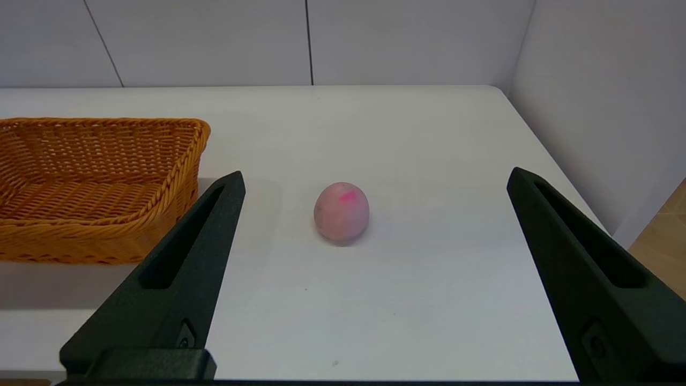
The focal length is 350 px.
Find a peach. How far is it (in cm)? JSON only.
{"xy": [341, 212], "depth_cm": 32.6}
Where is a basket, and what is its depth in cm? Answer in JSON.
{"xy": [96, 188], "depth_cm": 42.8}
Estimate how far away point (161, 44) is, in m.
0.646
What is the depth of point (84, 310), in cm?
30.5
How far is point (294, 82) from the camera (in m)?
0.691
